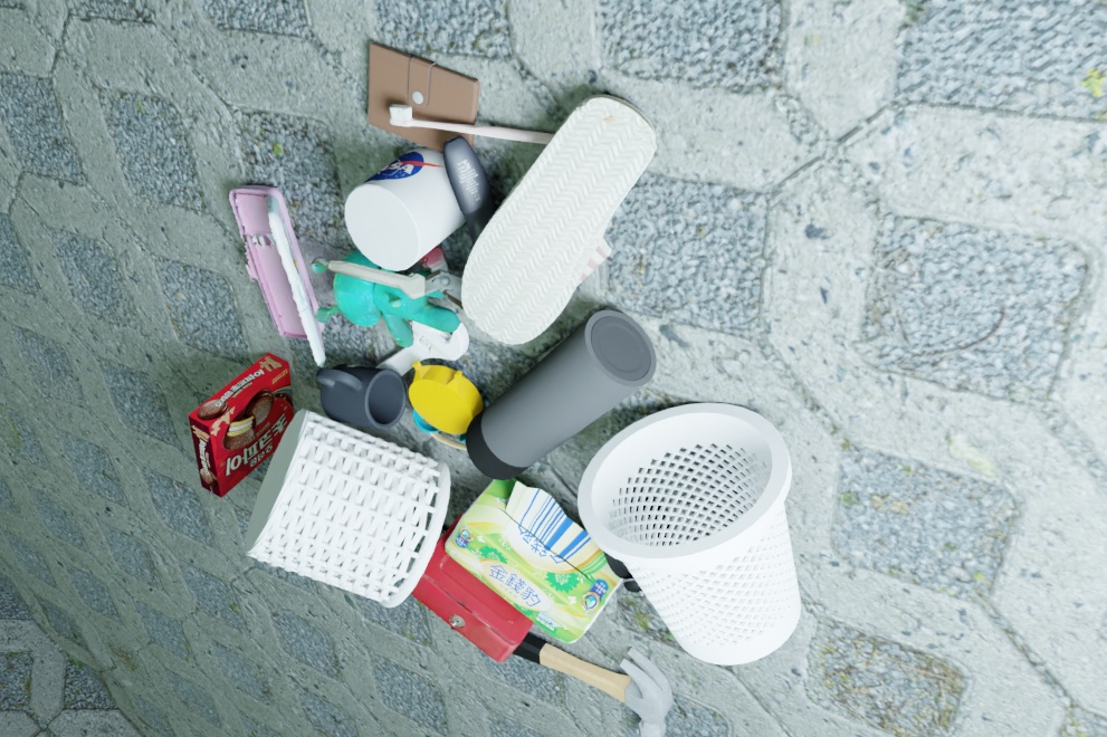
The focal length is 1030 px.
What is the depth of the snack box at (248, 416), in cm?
137.2
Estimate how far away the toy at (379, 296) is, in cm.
112.1
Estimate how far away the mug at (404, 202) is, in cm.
102.6
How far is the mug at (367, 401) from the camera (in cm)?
121.2
